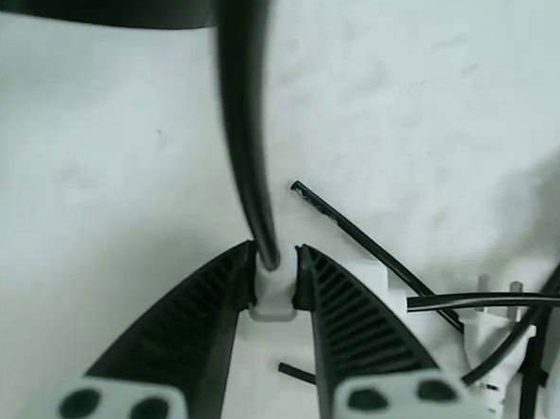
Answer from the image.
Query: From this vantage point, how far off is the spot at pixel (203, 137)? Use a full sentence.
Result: The spot at pixel (203, 137) is at a depth of 17.6 cm.
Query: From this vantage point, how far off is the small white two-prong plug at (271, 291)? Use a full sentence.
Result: The small white two-prong plug at (271, 291) is at a depth of 12.3 cm.
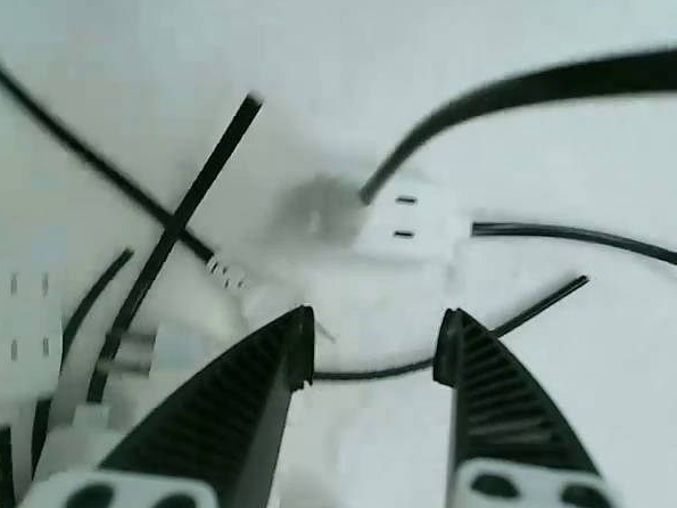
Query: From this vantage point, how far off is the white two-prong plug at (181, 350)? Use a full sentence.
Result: The white two-prong plug at (181, 350) is at a depth of 18.7 cm.
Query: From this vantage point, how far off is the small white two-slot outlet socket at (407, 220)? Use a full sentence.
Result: The small white two-slot outlet socket at (407, 220) is at a depth of 19.4 cm.
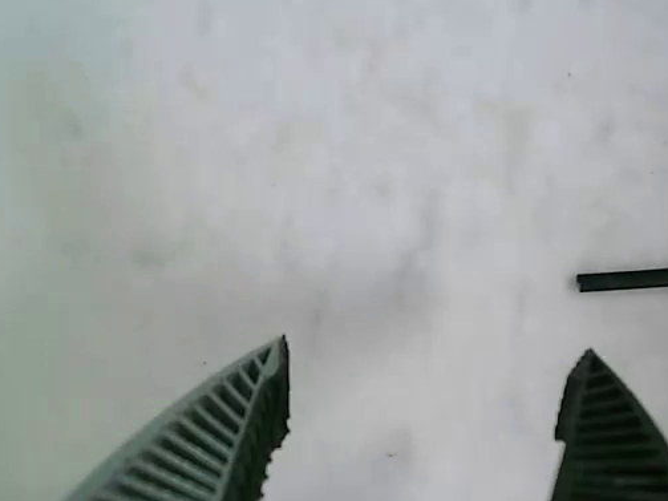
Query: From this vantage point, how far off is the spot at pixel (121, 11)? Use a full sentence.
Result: The spot at pixel (121, 11) is at a depth of 16.2 cm.
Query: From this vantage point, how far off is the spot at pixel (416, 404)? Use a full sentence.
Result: The spot at pixel (416, 404) is at a depth of 15.1 cm.
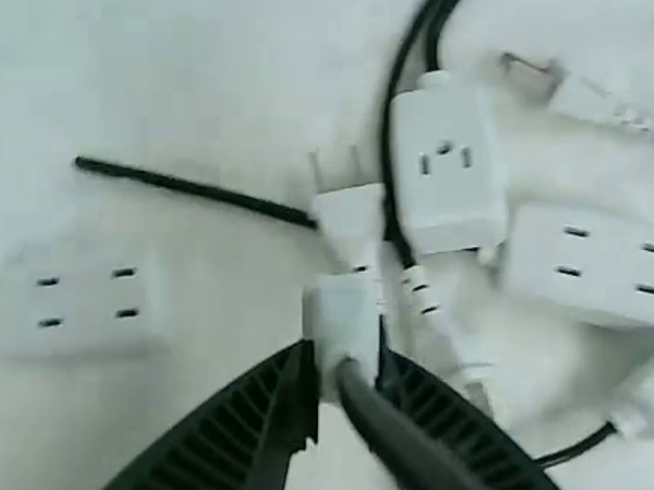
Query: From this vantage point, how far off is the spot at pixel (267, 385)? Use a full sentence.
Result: The spot at pixel (267, 385) is at a depth of 12.3 cm.
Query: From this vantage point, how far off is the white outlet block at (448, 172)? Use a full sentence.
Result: The white outlet block at (448, 172) is at a depth of 19.7 cm.
